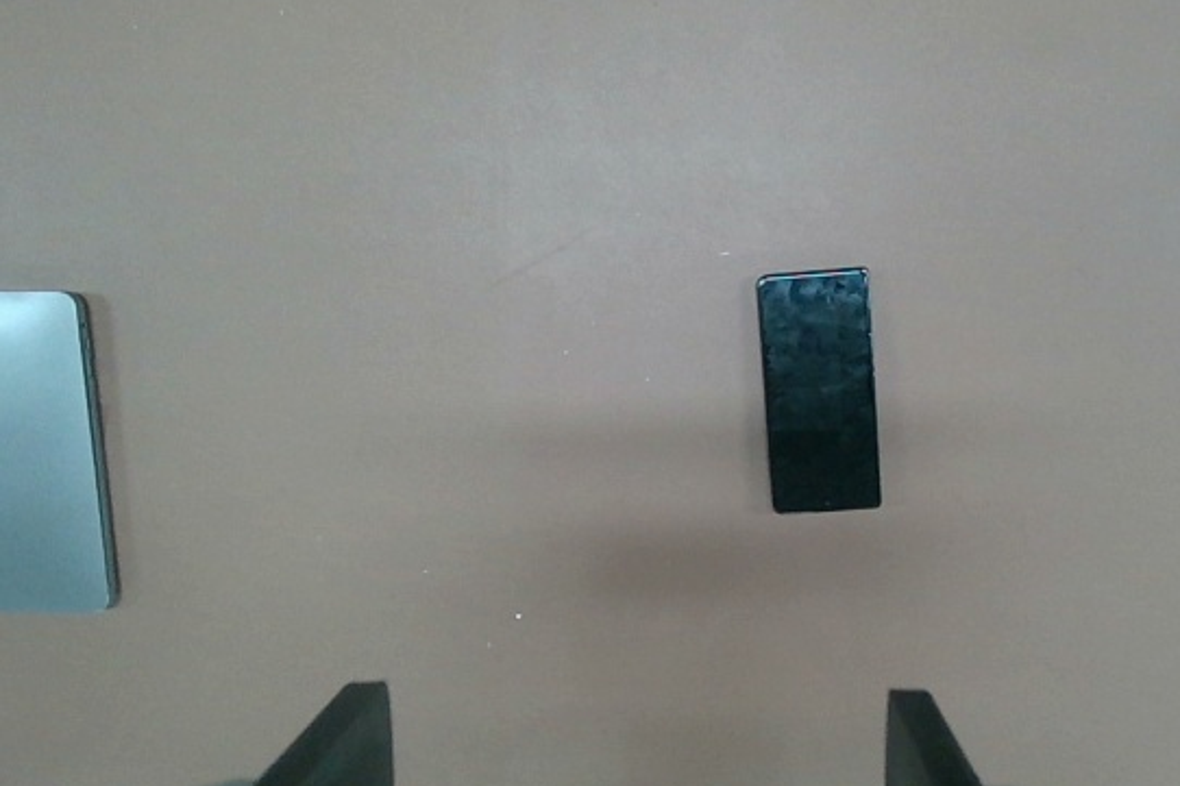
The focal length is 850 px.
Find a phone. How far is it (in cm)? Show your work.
Position in the image: (55, 497)
Edge pixels: (58, 292), (58, 610)
Apparent size = 610 − 292 = 318 px
Physical size ≈ 21.2 cm
Depth = focal length × physical size / apparent size = 850 × 21.2 / 318 = 56.7 cm
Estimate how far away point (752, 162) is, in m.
0.53
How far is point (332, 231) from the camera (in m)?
0.53
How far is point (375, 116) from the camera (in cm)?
52.5
